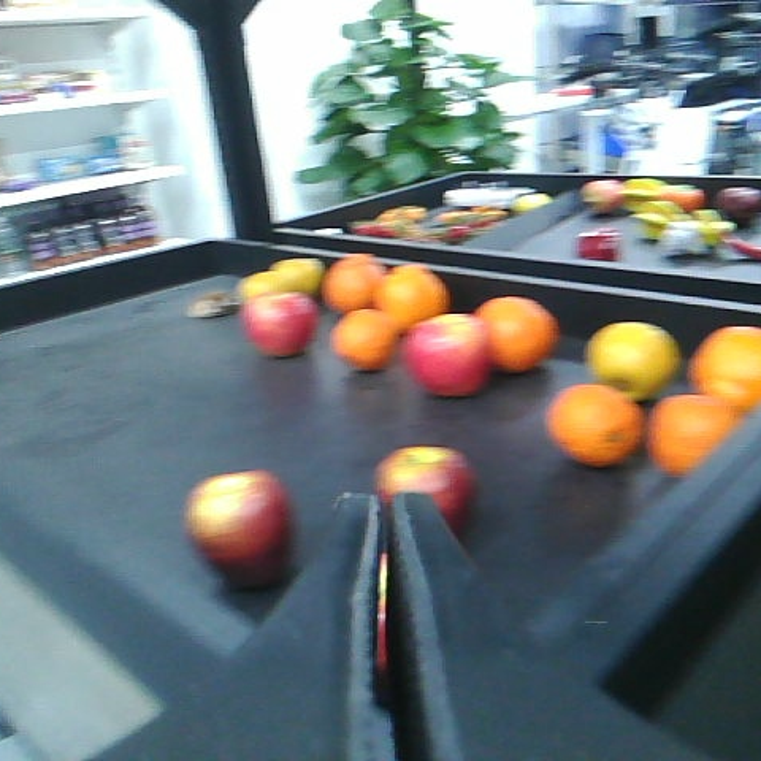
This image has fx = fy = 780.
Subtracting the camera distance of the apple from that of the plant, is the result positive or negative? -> positive
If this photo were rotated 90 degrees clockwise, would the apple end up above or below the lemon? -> above
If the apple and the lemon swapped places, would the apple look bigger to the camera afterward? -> no
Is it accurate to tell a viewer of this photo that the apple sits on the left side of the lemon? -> yes
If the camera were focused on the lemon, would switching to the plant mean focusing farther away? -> yes
